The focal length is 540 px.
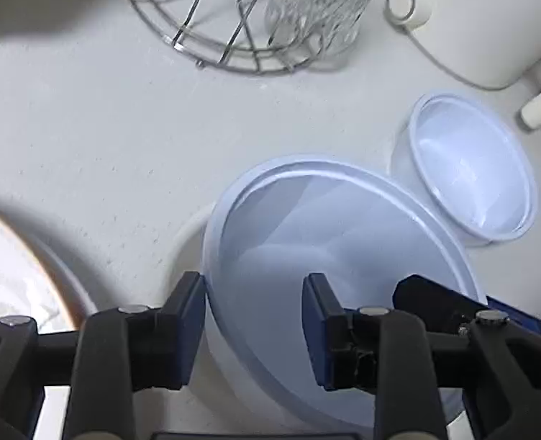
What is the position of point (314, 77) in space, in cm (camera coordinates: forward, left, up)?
(39.3, -3.3, 10.6)

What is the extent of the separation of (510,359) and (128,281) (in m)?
0.220

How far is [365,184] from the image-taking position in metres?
0.218

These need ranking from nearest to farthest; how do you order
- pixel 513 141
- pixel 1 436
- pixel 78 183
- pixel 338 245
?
pixel 1 436, pixel 338 245, pixel 78 183, pixel 513 141

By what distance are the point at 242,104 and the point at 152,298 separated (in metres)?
0.148

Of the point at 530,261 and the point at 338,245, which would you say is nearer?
the point at 338,245

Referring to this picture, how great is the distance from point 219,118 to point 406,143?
125mm

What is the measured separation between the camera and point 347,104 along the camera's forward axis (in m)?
0.393

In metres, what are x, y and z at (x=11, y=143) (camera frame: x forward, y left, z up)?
(0.275, 0.145, 0.040)

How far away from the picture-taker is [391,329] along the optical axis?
0.338 ft

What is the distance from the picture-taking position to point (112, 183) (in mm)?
292

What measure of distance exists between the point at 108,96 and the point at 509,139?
295 mm

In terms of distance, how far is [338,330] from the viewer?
0.120 meters

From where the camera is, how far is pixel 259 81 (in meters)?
0.369

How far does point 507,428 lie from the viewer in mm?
64

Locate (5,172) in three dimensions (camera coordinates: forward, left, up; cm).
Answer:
(26.7, 14.4, 2.3)

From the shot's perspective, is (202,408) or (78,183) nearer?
(202,408)

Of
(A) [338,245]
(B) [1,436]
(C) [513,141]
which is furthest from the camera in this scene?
(C) [513,141]

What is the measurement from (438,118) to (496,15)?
10.9 cm

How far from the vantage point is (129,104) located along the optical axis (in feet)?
1.044

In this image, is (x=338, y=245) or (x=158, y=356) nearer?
(x=158, y=356)

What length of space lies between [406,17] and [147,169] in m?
0.271

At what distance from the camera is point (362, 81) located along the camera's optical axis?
41.3cm
